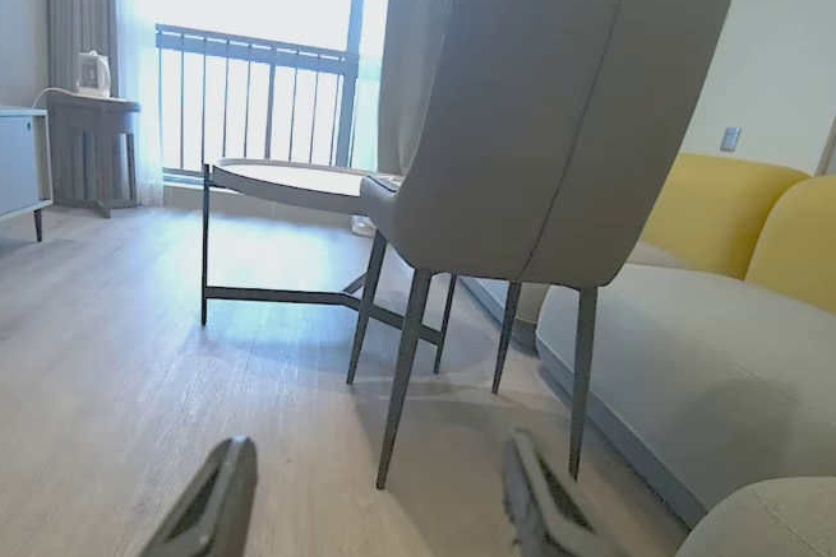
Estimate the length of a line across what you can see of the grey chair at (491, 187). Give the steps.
True span ≈ 40.7 cm
Edge pixels: (413, 162), (637, 235)
Span in the image = √((637 - 413)² + (235 - 162)²) = 236 px
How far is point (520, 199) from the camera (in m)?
0.99
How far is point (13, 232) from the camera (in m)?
2.66
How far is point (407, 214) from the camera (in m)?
1.06
